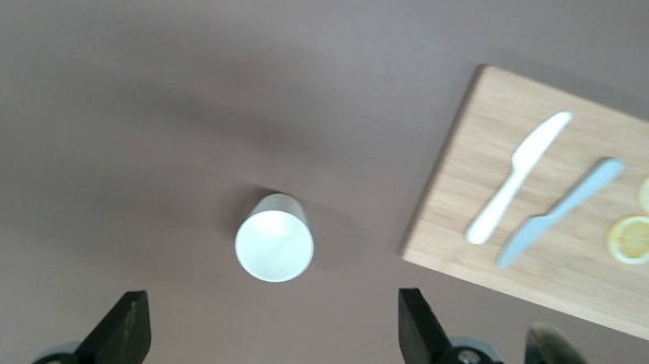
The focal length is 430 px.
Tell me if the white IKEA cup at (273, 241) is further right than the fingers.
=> nope
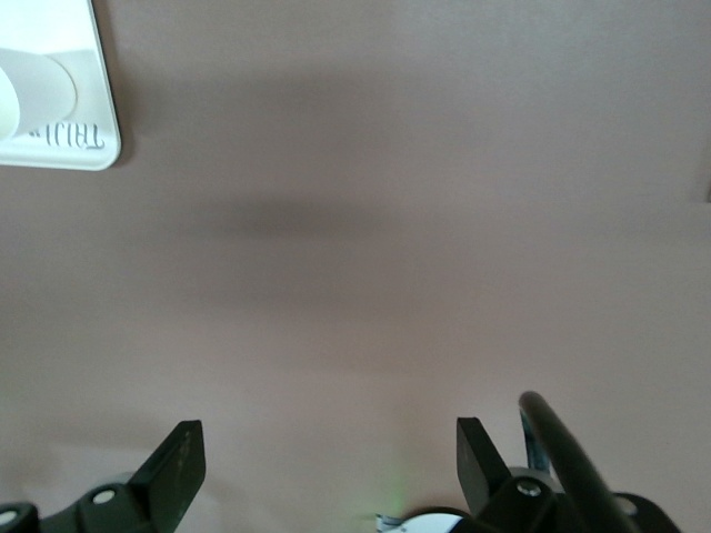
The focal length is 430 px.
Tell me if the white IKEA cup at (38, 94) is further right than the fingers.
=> nope
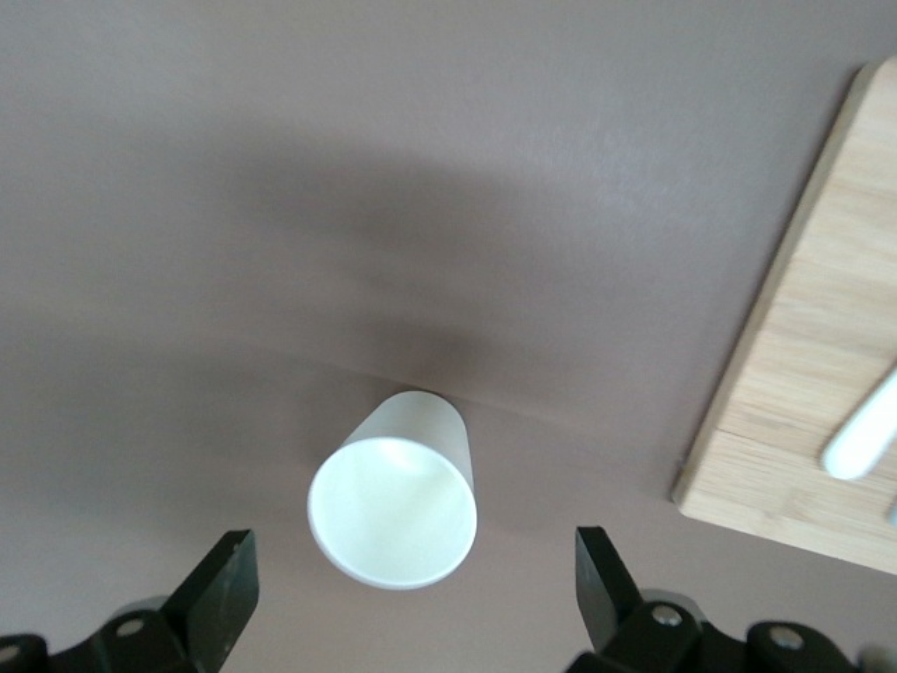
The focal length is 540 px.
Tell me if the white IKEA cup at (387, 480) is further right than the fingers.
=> nope
